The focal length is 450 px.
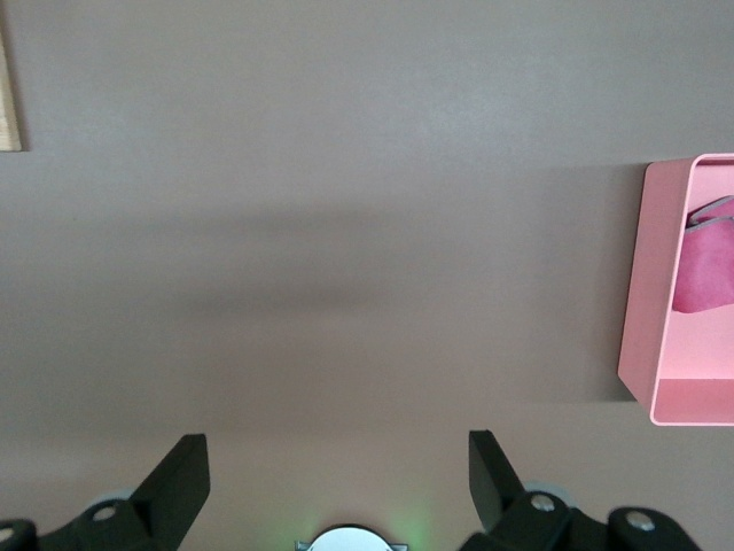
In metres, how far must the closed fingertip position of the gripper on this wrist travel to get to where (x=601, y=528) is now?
0.089

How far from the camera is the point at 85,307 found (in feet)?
2.078

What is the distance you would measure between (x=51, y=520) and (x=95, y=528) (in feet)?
2.838

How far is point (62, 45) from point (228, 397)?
0.511 meters

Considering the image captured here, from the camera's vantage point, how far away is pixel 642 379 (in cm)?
56.1

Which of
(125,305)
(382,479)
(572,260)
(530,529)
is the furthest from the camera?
(382,479)

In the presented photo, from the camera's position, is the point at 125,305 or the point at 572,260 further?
the point at 125,305

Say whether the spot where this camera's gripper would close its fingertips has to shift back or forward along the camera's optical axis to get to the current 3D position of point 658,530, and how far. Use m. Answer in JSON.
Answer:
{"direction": "back", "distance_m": 0.072}

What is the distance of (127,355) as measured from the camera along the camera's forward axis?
2.134ft

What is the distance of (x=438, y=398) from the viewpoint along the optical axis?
0.650 m

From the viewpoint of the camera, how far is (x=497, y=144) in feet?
1.820

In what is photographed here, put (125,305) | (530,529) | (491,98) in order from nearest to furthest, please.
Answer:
(530,529) → (491,98) → (125,305)

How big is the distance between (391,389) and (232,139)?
407 mm

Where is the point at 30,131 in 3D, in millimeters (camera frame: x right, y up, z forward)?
(-442, 190, 572)

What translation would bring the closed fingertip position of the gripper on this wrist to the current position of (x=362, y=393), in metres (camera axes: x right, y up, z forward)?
(0.001, -0.110, 0.488)

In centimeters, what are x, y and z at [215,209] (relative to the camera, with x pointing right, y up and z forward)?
(-20.6, 9.0, 59.0)

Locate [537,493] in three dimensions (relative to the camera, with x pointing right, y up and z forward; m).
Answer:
(0.042, -0.054, 0.110)

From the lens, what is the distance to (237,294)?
0.620 metres

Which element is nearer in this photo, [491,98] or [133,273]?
[491,98]

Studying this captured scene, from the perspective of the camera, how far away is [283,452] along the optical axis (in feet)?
2.244

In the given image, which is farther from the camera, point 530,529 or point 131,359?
point 131,359

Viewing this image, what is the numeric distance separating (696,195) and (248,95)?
0.580 m

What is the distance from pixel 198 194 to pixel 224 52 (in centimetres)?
17.9

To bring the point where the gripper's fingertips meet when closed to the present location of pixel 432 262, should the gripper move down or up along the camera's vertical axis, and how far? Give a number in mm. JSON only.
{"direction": "up", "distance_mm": 80}

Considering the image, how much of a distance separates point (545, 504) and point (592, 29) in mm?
582

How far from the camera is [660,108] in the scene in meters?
0.536

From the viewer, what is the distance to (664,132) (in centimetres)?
54.4
